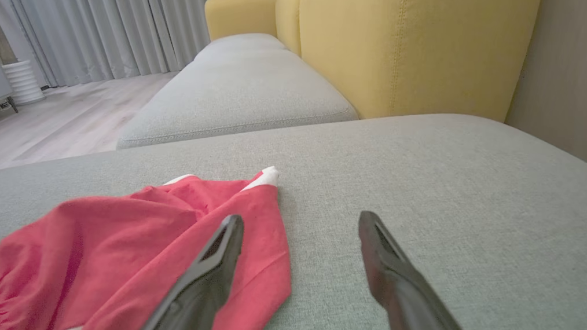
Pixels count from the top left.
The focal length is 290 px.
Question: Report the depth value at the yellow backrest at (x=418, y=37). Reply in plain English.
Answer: Relative to the camera, the yellow backrest at (x=418, y=37) sits at a depth of 55.3cm.

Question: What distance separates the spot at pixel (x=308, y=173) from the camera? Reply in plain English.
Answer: In this image, the depth of the spot at pixel (x=308, y=173) is roughly 30.9cm.

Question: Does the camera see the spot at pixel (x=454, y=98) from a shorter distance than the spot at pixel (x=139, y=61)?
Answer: yep

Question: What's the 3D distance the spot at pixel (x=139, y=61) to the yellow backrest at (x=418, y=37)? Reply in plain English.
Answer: Going straight from the spot at pixel (x=139, y=61) to the yellow backrest at (x=418, y=37) covers 369.5cm.

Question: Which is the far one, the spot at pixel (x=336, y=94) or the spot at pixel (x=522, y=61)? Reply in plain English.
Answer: In this photo, of the spot at pixel (x=336, y=94) and the spot at pixel (x=522, y=61), the more distant one is the spot at pixel (x=336, y=94).

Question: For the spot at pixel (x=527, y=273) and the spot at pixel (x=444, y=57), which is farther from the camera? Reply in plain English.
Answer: For the spot at pixel (x=527, y=273) versus the spot at pixel (x=444, y=57), the deeper object is the spot at pixel (x=444, y=57).

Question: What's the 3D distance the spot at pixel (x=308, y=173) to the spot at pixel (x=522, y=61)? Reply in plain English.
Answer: The Euclidean distance from the spot at pixel (x=308, y=173) to the spot at pixel (x=522, y=61) measures 57.9cm.

